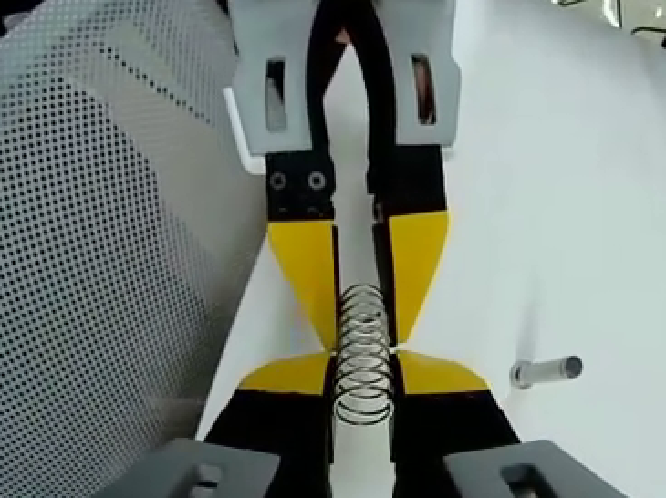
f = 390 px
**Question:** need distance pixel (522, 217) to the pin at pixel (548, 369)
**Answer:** 113mm

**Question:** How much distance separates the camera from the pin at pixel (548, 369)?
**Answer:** 162mm

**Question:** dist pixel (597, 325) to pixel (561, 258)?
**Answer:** 54mm

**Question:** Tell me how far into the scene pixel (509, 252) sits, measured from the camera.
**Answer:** 230mm

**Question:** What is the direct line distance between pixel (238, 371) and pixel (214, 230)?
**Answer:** 91mm

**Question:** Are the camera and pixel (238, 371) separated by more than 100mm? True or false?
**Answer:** true

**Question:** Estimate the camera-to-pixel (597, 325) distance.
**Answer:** 208mm

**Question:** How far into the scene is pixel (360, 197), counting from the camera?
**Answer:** 249mm

